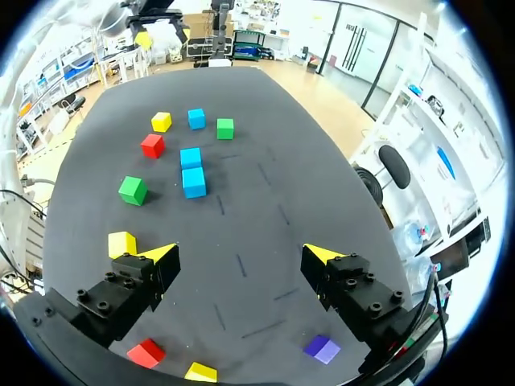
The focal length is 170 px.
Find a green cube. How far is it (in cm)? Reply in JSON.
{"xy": [133, 190], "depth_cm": 19.6}
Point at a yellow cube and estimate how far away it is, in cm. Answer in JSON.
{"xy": [162, 121], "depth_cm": 28.6}
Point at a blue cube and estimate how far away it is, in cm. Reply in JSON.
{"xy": [194, 181], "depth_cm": 21.9}
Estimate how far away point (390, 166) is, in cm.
73.7
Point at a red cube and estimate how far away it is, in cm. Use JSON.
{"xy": [153, 146], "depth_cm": 24.7}
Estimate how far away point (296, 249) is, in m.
0.214
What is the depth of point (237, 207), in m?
0.239
